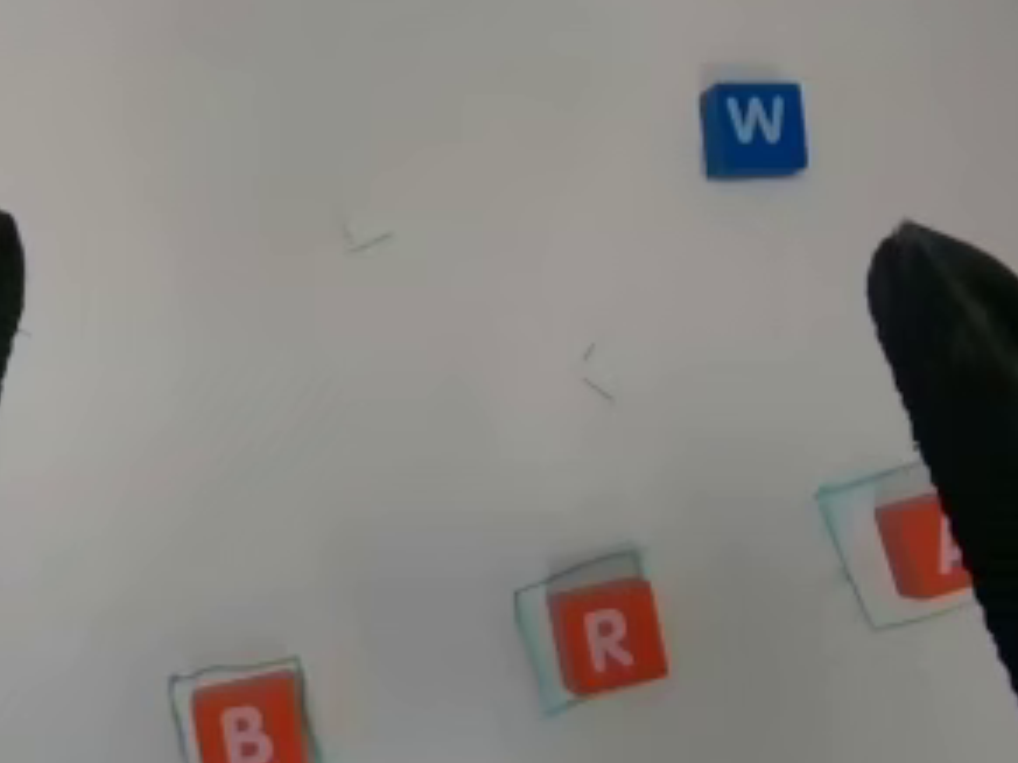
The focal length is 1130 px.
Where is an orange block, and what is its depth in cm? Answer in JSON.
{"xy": [599, 614], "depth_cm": 34.0}
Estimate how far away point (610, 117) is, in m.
0.381
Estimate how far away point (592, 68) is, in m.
0.383
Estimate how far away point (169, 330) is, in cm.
35.4
